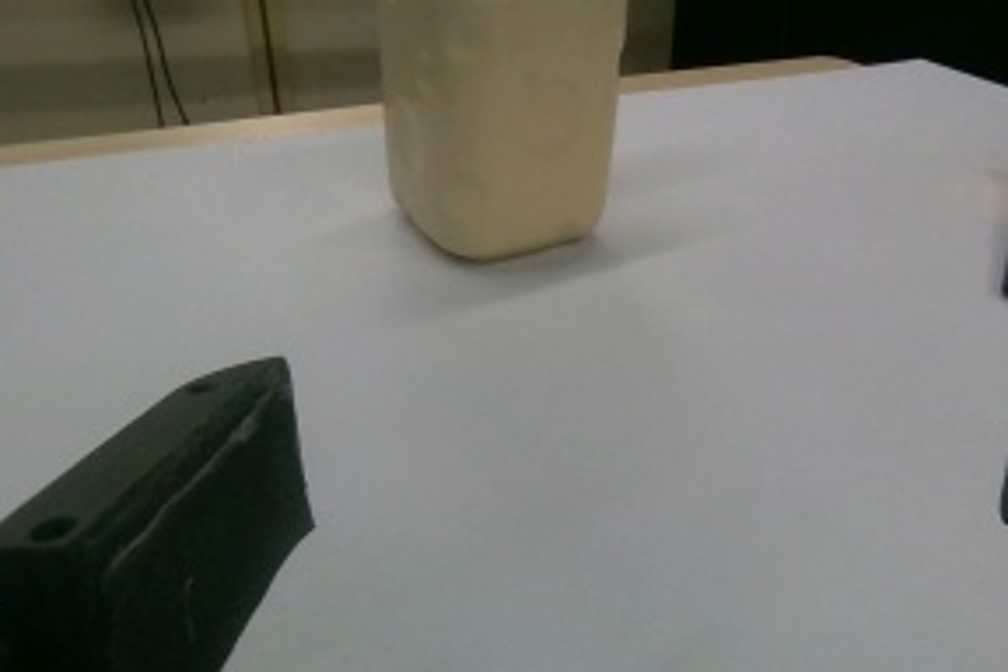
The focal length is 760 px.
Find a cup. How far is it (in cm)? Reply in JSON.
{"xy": [502, 103], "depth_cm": 28.1}
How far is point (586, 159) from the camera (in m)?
0.317
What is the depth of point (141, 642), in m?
0.063
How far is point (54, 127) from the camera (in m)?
1.245
